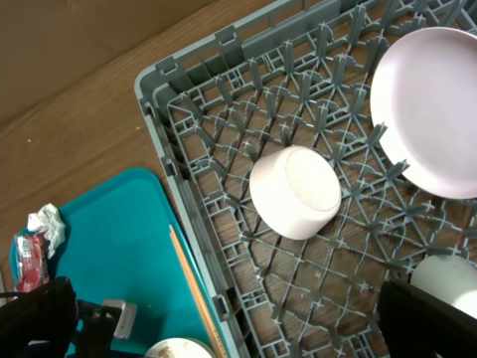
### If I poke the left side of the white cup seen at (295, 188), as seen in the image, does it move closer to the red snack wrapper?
No.

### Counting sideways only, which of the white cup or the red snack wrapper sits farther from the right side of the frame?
The red snack wrapper.

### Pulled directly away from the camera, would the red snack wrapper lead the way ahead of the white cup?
Yes.

